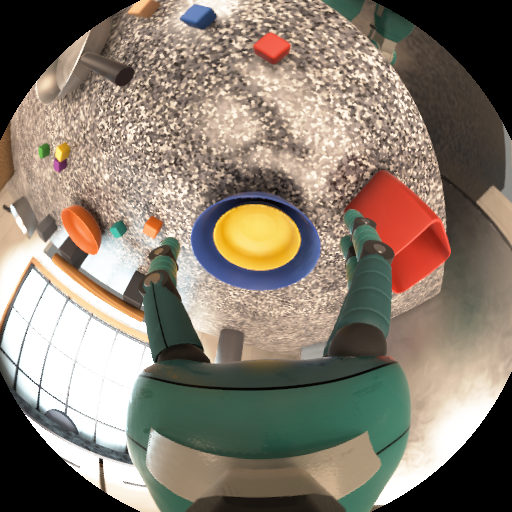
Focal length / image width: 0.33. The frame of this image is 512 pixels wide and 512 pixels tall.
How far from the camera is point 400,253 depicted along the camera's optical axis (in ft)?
0.63

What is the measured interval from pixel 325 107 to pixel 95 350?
5.310ft

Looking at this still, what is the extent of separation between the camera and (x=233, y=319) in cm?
57.8

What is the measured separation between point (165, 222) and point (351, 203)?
309mm

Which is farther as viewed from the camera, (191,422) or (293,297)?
(293,297)

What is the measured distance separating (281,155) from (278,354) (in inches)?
84.55

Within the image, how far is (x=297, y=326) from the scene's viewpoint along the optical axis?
58.7cm

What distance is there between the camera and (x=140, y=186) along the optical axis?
21.9 cm

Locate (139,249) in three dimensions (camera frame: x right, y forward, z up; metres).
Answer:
(-0.279, 0.339, 0.016)

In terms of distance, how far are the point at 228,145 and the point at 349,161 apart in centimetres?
15.5

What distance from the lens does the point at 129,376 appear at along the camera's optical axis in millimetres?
774

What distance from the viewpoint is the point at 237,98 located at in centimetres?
13.1

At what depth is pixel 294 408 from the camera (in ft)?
0.07

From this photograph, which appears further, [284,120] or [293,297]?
[293,297]

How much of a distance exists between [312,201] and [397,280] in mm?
173

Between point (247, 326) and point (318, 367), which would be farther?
point (247, 326)

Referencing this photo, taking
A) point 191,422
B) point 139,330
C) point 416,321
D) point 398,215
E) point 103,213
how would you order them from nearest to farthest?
point 191,422 < point 398,215 < point 103,213 < point 416,321 < point 139,330

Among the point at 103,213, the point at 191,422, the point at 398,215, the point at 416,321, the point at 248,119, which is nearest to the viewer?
the point at 191,422

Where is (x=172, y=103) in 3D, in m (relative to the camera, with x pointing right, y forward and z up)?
(-0.103, 0.129, 0.188)

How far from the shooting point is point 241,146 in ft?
0.58

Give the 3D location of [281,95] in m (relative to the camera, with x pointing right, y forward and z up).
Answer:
(0.028, 0.125, 0.176)

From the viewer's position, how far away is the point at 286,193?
0.723 ft

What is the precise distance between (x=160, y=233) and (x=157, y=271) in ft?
0.83
